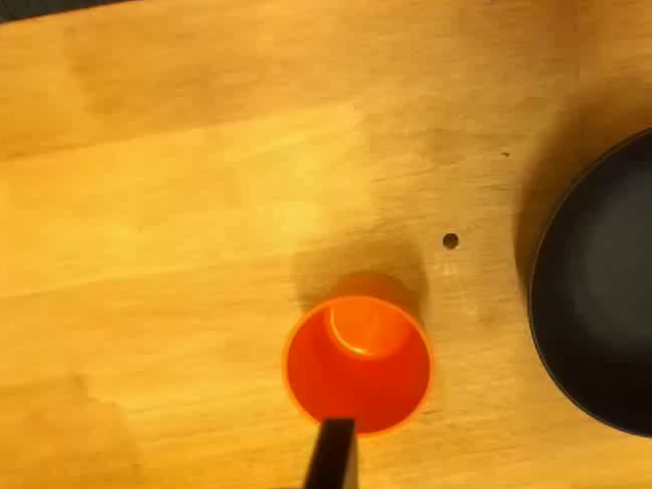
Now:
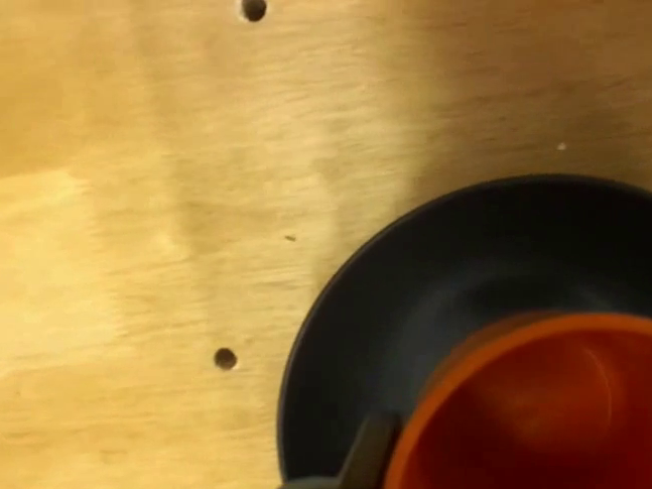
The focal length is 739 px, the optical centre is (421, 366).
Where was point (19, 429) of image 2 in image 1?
[297, 294]
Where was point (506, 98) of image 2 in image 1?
out of view
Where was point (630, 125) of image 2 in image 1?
out of view
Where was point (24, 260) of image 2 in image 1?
[312, 171]
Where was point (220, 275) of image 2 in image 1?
[452, 181]
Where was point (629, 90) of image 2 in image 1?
out of view
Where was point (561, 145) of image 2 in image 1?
out of view
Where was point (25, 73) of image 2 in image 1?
[324, 34]
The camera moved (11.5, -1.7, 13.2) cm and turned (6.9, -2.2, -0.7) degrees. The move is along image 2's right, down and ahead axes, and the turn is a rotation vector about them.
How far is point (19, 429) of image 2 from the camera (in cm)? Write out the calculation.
Match in image 1: (297, 294)
Lens distortion: small
Without the rotation = (297, 294) rotated by (-6.9, 2.2, 0.7) degrees = (327, 382)
Shift in x = 327 − 19 = 308 px
Pixels from centre = 327 − 421 = -94 px
Depth = (focal length × move right − pixels from centre × move ahead) ÷ shift = (739 × 11.5 − (-94) × 13.2) ÷ 308 = (8498.5 − (-1240.8)) ÷ 308 = 9739.3 ÷ 308 = 31.6 cm
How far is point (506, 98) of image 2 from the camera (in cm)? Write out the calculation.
Match in image 1: out of view, so can't triangulate
Depth by eye ≈ 27.1 cm
